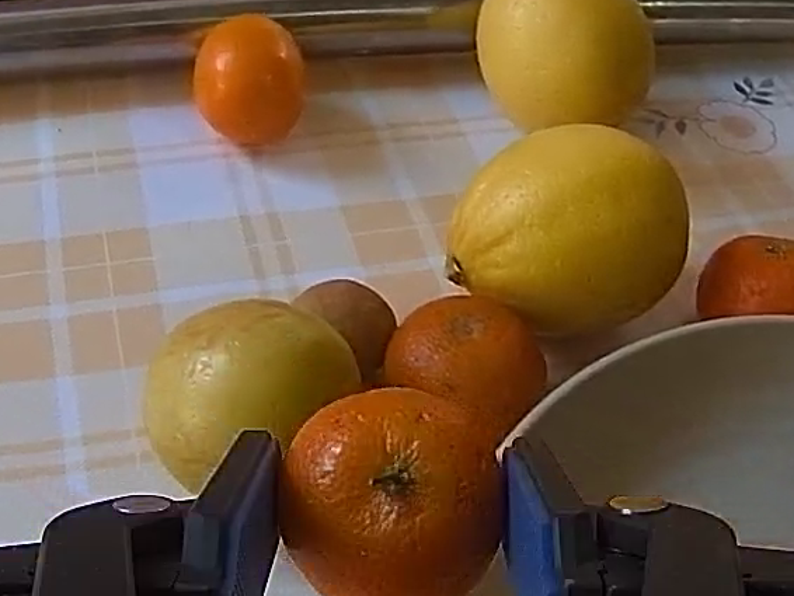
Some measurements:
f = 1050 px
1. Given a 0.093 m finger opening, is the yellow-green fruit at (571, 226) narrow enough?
yep
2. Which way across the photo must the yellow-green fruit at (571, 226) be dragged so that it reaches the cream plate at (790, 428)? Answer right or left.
right
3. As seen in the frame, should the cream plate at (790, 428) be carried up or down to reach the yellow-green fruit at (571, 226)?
up
